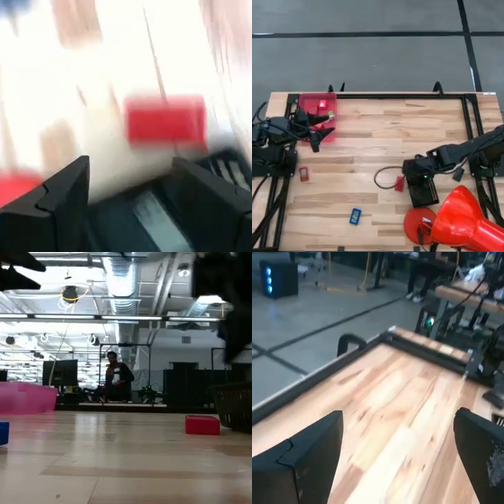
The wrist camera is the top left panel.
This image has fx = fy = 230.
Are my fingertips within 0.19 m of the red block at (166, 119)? yep
